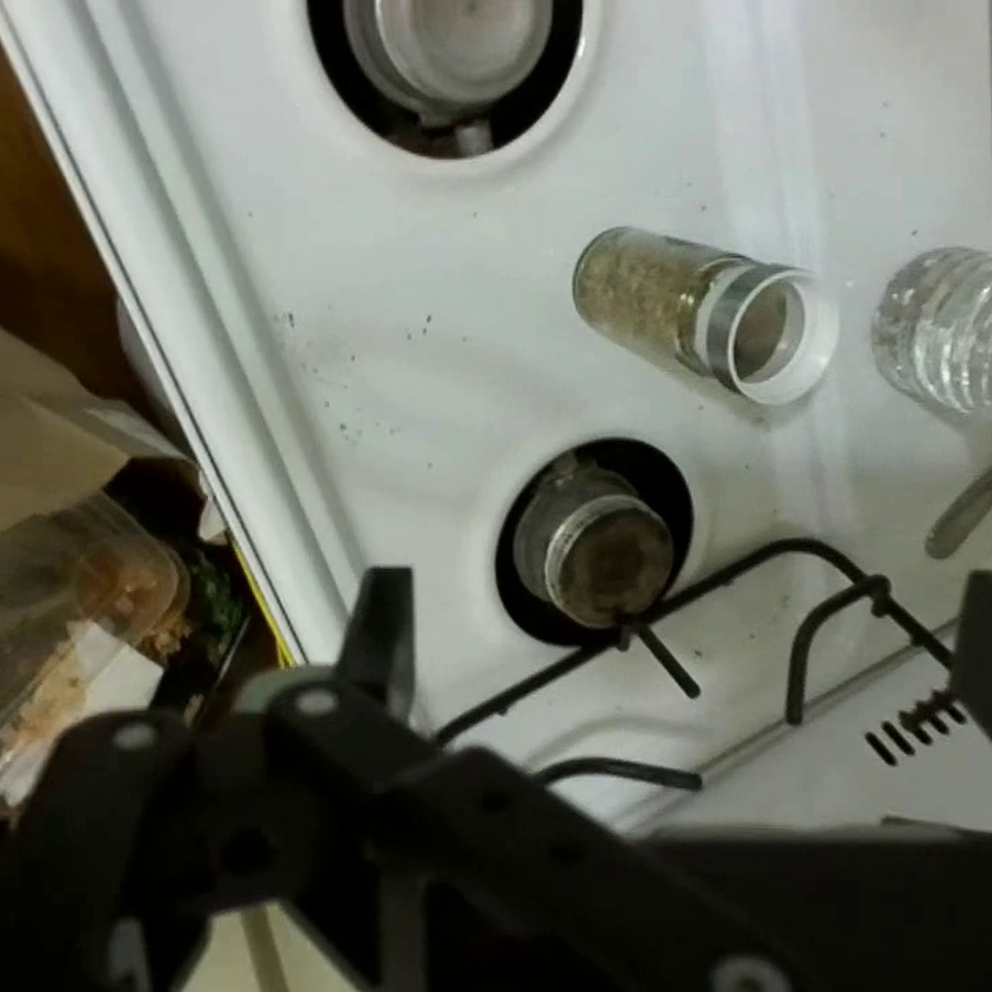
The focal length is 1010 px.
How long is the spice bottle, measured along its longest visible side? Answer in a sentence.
It comes to about 10.4 cm.
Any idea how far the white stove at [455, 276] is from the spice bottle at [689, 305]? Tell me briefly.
Roughly 9.2 cm in a straight line.
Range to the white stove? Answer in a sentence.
That's 38.2 cm.
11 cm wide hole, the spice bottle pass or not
yes
